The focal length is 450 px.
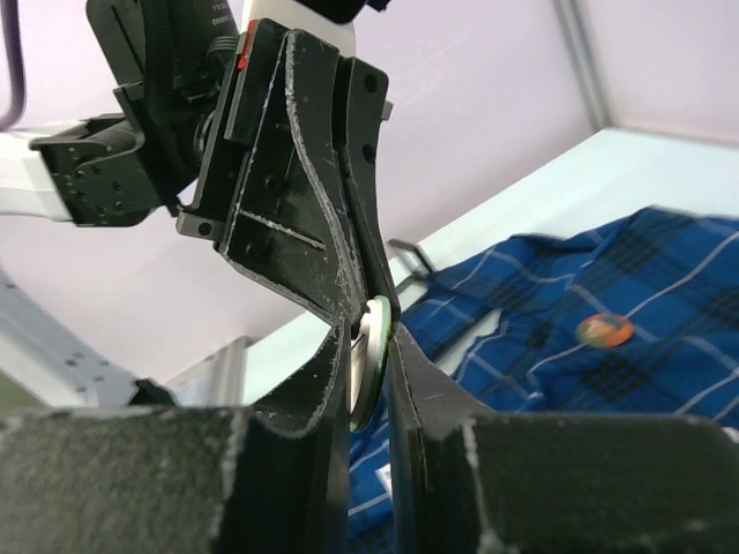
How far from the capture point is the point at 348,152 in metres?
0.184

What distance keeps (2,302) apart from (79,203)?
193mm

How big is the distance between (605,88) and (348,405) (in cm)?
76.1

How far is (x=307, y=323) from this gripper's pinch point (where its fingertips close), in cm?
58.3

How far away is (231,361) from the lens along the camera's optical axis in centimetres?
73.3

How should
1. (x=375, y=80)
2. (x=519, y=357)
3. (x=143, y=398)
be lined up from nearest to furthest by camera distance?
(x=375, y=80), (x=519, y=357), (x=143, y=398)

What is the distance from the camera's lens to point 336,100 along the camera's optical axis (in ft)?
0.641

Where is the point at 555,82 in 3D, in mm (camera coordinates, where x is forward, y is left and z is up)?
(719, -291, 316)

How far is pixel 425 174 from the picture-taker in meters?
0.738

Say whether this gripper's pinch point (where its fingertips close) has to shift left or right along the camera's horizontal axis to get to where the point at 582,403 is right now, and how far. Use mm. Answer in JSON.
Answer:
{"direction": "right", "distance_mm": 164}

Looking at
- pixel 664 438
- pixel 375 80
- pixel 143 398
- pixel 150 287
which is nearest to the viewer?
pixel 664 438

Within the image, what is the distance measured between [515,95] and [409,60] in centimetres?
18.3

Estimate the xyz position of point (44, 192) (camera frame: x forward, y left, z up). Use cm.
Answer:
(28.4, 21.0, 5.5)

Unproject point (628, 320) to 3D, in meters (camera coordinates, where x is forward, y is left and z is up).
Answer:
(0.386, -0.219, -0.035)

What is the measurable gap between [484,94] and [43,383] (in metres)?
0.681

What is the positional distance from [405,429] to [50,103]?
72.1 centimetres

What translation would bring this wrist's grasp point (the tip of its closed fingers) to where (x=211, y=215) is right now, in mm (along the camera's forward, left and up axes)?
(50, 71, 45)

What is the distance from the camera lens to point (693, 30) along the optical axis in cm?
50.0

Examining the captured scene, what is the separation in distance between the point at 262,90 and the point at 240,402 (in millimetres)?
528

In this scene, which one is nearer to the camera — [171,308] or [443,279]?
[443,279]

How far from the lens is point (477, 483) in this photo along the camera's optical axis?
0.033 metres

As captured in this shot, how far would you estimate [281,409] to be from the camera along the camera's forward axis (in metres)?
0.078

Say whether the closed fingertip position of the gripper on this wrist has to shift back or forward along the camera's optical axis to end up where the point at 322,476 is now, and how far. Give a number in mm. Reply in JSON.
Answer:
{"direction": "back", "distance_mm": 88}

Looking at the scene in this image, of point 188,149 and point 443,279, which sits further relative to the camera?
point 443,279

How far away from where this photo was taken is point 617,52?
62.4 cm

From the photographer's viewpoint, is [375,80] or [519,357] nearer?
[375,80]

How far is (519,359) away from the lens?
418 mm
